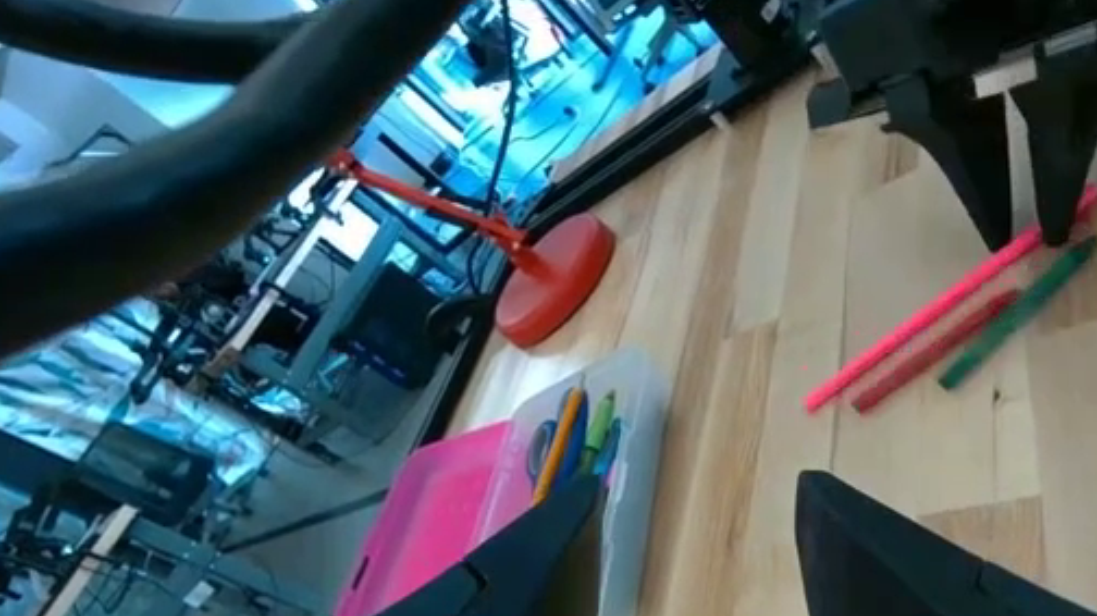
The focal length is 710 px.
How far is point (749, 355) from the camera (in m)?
0.42
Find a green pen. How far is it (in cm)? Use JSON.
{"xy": [601, 419], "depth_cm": 45.2}
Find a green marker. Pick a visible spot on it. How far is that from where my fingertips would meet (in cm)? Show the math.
Where the fingertips would meet: pixel (703, 509), depth ~ 11.0 cm
Green marker: pixel (1021, 310), depth ~ 30.4 cm
Forward = object depth - fingertip depth = 30.4 - 11.0 = 19.4 cm
Right of the fingertips ~ 15.7 cm
Down from the fingertips ~ -5.2 cm
Distance = sqrt(forward**2 + right**2 + down**2) = sqrt(19.4**2 + 15.7**2 + (-5.2)**2) = 25.5 cm
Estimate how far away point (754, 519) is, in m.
0.34
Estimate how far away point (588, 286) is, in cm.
64.4
